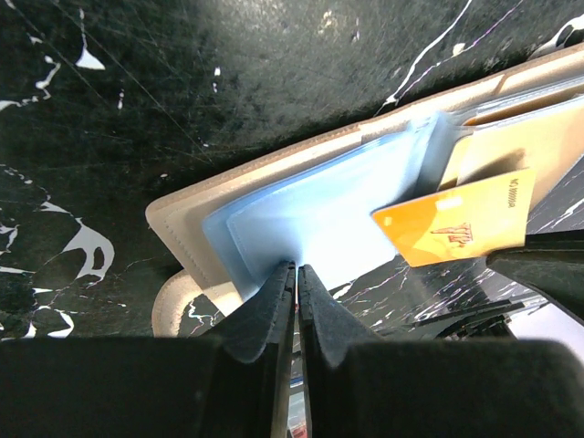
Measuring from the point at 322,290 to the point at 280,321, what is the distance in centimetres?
2.1

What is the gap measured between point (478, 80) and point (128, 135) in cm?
9.1

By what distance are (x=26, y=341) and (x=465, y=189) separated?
12.8cm

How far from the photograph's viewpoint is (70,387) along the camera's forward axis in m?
0.03

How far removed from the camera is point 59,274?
109mm

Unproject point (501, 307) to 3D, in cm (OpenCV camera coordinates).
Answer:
(30.0, 12.8, 55.4)

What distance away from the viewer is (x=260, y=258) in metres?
0.13

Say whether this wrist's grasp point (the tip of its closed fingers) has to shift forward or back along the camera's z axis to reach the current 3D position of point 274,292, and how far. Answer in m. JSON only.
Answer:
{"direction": "back", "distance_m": 0.040}

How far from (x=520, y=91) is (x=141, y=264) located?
4.79 inches

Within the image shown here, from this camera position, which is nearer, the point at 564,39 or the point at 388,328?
the point at 564,39

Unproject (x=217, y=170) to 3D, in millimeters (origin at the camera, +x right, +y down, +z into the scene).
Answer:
(-19, -12, 100)

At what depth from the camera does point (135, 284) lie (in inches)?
5.06

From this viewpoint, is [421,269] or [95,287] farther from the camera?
[421,269]

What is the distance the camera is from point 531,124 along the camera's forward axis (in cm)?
11.2

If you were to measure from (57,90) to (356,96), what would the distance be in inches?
2.52

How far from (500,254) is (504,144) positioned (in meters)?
0.09

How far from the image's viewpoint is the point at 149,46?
2.68 inches

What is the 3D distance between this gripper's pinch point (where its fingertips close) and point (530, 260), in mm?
111

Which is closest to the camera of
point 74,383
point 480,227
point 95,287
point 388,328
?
point 74,383

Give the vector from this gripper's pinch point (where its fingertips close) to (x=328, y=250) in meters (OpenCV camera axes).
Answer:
(0.013, -0.007, 0.002)

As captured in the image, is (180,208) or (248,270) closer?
(180,208)

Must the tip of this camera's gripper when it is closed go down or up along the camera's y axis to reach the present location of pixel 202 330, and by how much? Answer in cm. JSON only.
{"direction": "down", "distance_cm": 3.3}

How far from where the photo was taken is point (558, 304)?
0.18 meters

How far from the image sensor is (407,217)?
14.3cm

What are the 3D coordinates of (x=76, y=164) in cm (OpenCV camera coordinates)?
(-4.5, -1.1, 8.2)

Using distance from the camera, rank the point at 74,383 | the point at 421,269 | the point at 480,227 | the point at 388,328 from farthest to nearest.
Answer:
1. the point at 388,328
2. the point at 421,269
3. the point at 480,227
4. the point at 74,383

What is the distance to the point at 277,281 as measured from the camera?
0.389 ft
